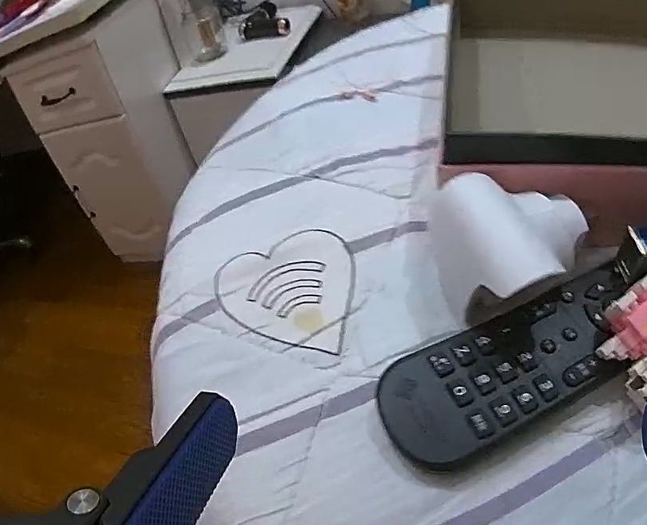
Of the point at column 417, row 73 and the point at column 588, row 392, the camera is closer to the point at column 588, row 392.
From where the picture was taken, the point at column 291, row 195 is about 25.5 cm away.
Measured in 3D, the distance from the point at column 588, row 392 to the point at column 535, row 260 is 5.4 cm.
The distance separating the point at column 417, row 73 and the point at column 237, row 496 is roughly 28.4 cm.
